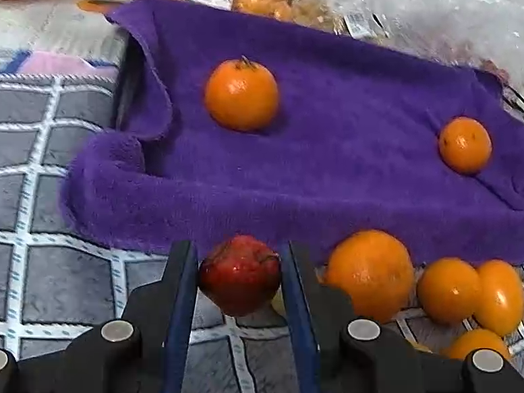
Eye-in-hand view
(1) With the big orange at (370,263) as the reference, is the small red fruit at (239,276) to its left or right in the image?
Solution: Left
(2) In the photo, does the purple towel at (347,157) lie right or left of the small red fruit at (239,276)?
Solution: Right
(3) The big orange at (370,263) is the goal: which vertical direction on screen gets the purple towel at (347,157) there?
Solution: Down
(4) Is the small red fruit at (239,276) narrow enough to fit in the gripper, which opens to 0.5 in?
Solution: Nope
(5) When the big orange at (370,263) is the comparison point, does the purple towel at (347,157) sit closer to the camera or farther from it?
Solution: Farther
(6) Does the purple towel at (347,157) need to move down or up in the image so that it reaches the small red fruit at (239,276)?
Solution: Down
